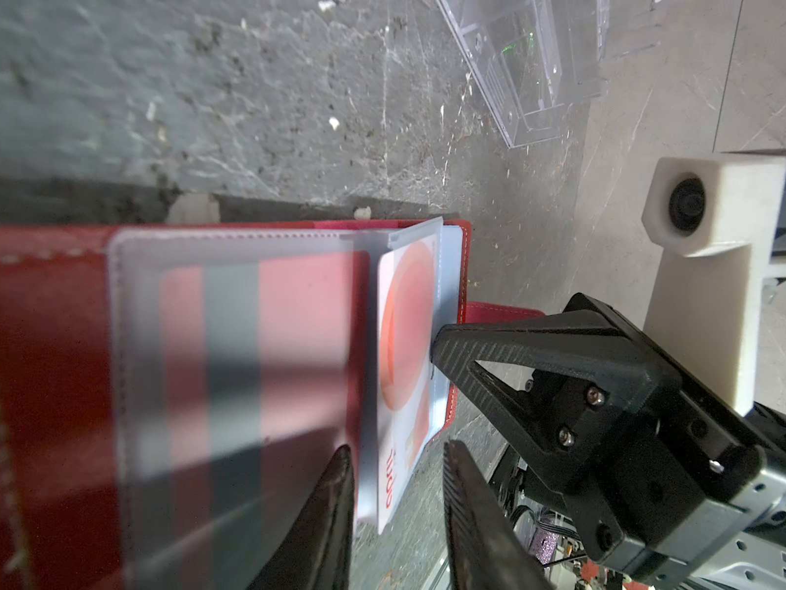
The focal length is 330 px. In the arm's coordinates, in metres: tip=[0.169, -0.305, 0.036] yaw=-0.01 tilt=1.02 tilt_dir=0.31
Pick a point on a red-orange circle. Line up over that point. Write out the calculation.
Red-orange circle: at (407, 314)
Spot straight below the gripper: (329, 437)
Offset right in the picture ≈ 0.025 m
Offset up in the picture ≈ 0.035 m
Picture right, in the arm's axes = (cos(yaw), sin(yaw)) = (cos(-0.01), sin(-0.01)) = (1.000, -0.010)
Picture up, in the arm's axes = (-sin(yaw), cos(yaw)) = (0.010, 1.000)
Move = offset right · picture right + offset up · picture up = 0.025 · (1.000, -0.010) + 0.035 · (0.010, 1.000) = (0.025, 0.035) m
New position = tip + move = (0.169, -0.305) + (0.025, 0.035) = (0.194, -0.270) m
Length of the move = √(0.025² + 0.035²) = 0.043 m
Lined up before the move (within 0.02 m)? 0.043 ≥ 0.02, so no
